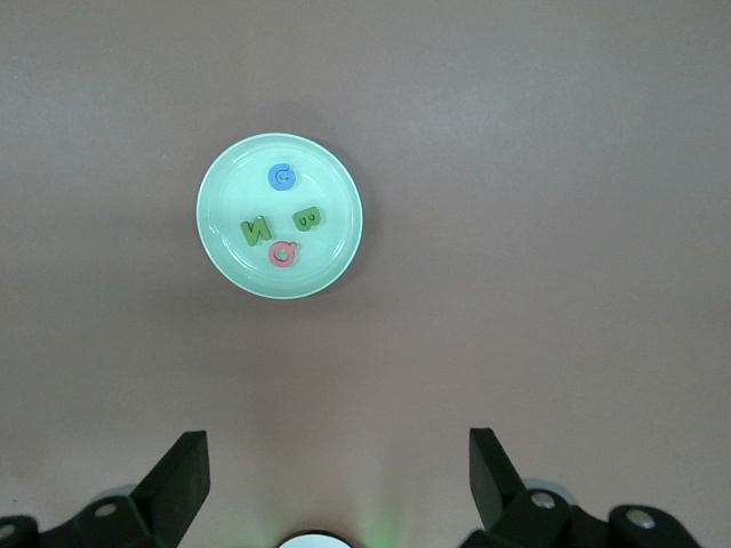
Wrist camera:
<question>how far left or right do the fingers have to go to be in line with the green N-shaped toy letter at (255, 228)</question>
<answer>The lateral shift required before the jaws line up with the green N-shaped toy letter at (255, 228) is 12.5 centimetres to the left.</answer>
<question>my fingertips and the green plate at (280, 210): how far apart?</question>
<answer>The green plate at (280, 210) sits 41.8 centimetres from the gripper's fingertips.</answer>
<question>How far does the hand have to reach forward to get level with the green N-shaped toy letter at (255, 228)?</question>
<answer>For the fingertips to be even with the green N-shaped toy letter at (255, 228), the arm must advance 39.5 centimetres.</answer>
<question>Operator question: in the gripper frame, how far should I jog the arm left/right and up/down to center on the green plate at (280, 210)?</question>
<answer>The sideways and vertical offset from the gripper's axis to the green plate at (280, 210) is 9.4 centimetres to the left and 9.5 centimetres up.</answer>
